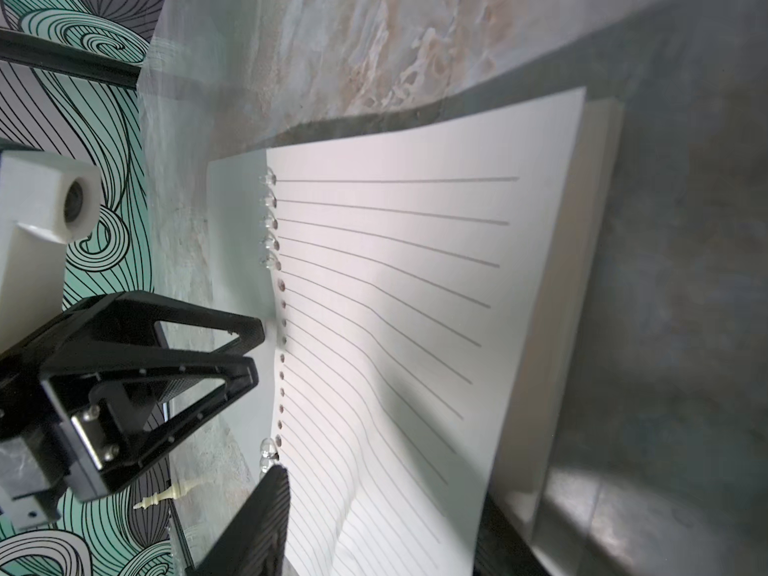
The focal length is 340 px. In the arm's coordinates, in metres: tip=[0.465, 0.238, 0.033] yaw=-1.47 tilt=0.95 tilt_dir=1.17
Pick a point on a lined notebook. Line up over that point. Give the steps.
Lined notebook: at (430, 230)
Going straight down, the gripper lands at: (419, 456)
Error right in the picture ~ 0.007 m
Error up in the picture ~ 0.068 m
Picture right, in the arm's axes = (cos(yaw), sin(yaw)) = (cos(-1.47), sin(-1.47)) = (0.101, -0.995)
Picture up, in the arm's axes = (-sin(yaw), cos(yaw)) = (0.995, 0.101)
Move = error right * picture right + error up * picture up = 0.007 * (0.101, -0.995) + 0.068 * (0.995, 0.101) = (0.068, 0.000) m
New position = tip + move = (0.465, 0.238) + (0.068, 0.000) = (0.533, 0.238) m
Distance to move = sqrt(0.068**2 + 0.000**2) = 0.068 m
Lined up before moving (within 0.02 m)? 0.068 >= 0.02, so no
